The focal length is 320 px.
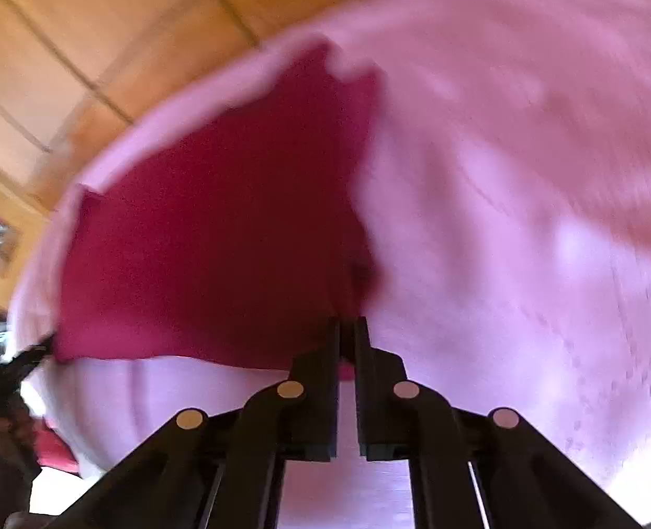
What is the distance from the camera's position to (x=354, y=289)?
152mm

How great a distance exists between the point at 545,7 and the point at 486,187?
0.861 ft

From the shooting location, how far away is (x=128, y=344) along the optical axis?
20.2cm

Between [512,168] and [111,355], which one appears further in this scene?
[111,355]

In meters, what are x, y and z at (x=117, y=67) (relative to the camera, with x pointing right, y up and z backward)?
(-0.435, 0.393, -0.471)

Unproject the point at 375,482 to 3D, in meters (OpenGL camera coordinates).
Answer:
(0.022, -0.100, -0.122)

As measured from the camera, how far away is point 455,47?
0.22 m

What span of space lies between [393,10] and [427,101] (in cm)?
21.0

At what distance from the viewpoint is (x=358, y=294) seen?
0.15m

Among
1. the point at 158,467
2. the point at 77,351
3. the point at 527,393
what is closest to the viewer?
the point at 158,467

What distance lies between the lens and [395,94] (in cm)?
22.0

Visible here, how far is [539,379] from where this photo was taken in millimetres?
106

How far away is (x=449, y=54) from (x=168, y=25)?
0.49 m

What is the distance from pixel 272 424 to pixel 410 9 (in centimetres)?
40.9

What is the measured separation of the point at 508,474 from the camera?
0.152 ft

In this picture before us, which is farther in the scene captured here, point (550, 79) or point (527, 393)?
point (550, 79)

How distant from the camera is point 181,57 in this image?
0.46m

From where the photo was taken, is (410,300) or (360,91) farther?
(360,91)

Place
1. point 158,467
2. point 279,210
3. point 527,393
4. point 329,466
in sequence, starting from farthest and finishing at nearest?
point 279,210, point 329,466, point 527,393, point 158,467

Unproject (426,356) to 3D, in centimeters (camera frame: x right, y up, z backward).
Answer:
(4.4, -4.1, -13.5)

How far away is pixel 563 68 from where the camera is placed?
157mm

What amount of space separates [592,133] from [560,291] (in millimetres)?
106

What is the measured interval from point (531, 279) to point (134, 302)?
0.803 ft
